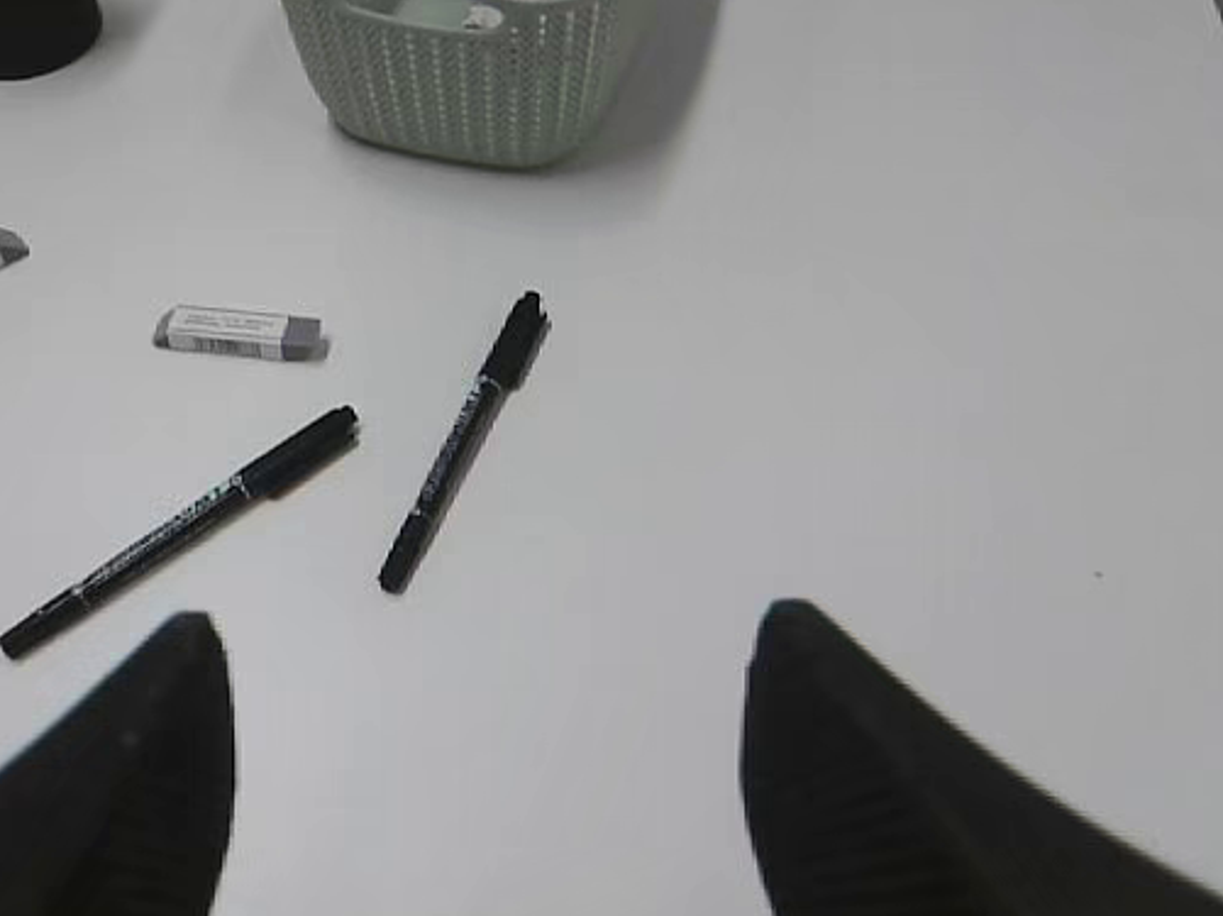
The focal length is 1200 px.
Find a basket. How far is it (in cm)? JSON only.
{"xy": [545, 81], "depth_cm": 46.9}
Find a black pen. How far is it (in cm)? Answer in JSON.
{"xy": [508, 360], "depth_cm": 44.1}
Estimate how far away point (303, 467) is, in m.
0.42
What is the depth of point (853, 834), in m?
0.09
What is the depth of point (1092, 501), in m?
0.41
